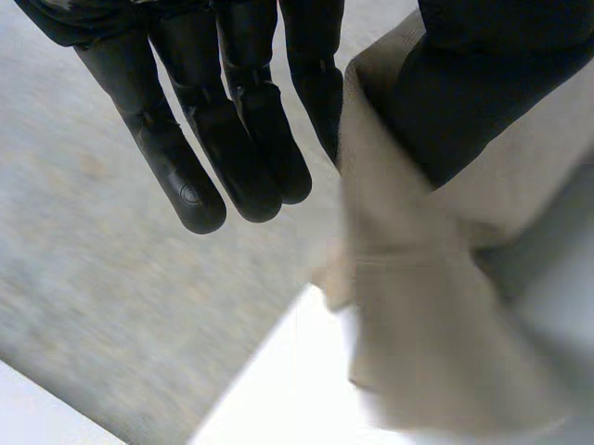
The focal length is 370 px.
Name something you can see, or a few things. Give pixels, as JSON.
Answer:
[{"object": "cloth", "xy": [437, 306]}]

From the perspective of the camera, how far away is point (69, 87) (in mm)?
585

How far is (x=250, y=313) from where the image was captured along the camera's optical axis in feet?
2.075

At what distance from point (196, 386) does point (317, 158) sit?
0.449 meters

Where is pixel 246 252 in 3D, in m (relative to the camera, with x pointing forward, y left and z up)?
(0.632, 0.089, -0.047)

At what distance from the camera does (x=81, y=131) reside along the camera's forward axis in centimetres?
58.8

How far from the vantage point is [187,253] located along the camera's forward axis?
61.5cm

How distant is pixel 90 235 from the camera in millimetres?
589

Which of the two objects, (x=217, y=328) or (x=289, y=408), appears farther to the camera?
(x=217, y=328)

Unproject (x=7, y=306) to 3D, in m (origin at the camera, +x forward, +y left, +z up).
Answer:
(0.567, 0.455, -0.127)

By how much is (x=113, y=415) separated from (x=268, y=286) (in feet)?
1.076

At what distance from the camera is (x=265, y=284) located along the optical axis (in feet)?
2.092

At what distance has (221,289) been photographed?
624 mm

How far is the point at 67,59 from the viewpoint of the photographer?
1.919ft

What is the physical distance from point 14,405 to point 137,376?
0.161 m

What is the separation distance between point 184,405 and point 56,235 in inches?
13.83

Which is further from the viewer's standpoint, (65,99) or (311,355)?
(65,99)

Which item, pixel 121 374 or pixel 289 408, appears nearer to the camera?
pixel 289 408
